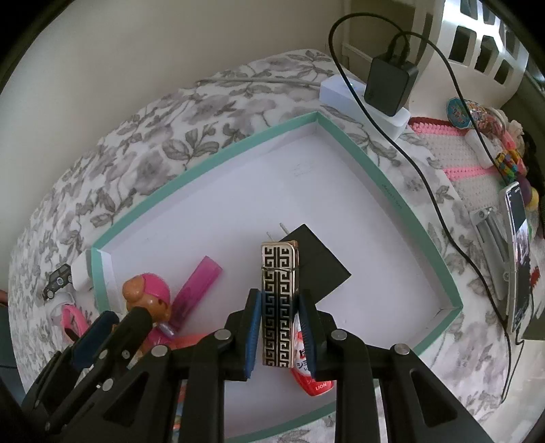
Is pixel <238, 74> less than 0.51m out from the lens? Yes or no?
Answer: Yes.
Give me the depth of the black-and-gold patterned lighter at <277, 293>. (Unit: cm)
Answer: Its depth is about 12.3cm.
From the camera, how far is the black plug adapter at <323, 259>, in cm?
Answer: Somewhere near 14.0cm.
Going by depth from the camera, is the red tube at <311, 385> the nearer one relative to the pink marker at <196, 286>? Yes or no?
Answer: Yes.
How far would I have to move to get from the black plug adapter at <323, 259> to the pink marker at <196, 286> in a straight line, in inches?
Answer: That's roughly 4.1in.
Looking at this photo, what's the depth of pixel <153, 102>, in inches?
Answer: Maybe 11.4in.
